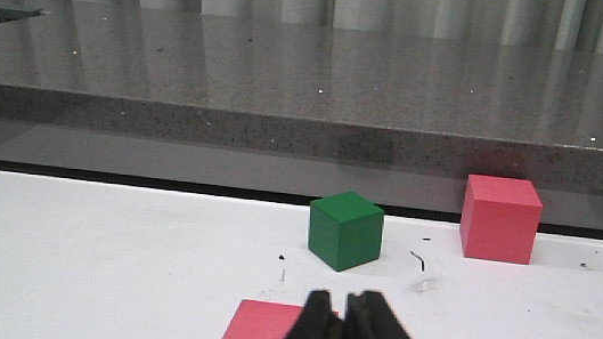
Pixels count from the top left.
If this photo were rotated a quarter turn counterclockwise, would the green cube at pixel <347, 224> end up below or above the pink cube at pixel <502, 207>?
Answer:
Below
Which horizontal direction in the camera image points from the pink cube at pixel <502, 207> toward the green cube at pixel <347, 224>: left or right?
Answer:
Left
